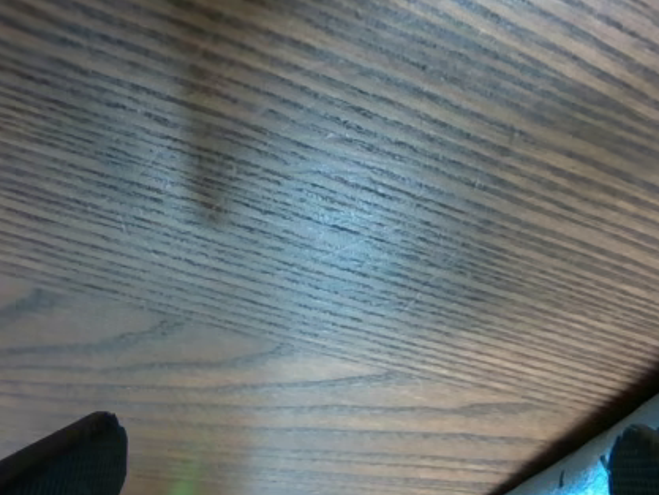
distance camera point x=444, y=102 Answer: 10 cm
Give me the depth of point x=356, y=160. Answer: 11 cm
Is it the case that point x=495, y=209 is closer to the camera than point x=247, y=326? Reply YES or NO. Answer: YES
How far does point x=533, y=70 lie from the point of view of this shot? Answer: 9 cm
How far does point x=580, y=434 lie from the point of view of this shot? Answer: 17 cm
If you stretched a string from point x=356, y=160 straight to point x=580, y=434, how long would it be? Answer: 13 cm
